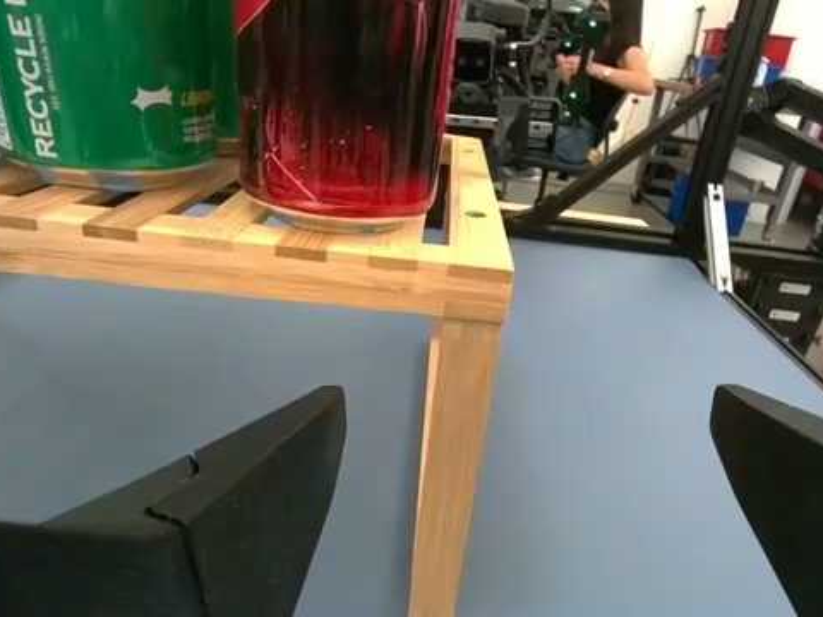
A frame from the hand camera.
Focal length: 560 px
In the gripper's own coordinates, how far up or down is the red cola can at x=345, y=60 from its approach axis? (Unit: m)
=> Up by 0.069 m.
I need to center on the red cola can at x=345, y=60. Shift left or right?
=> Left.
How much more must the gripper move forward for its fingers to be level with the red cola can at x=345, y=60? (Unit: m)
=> Roughly 0.067 m.
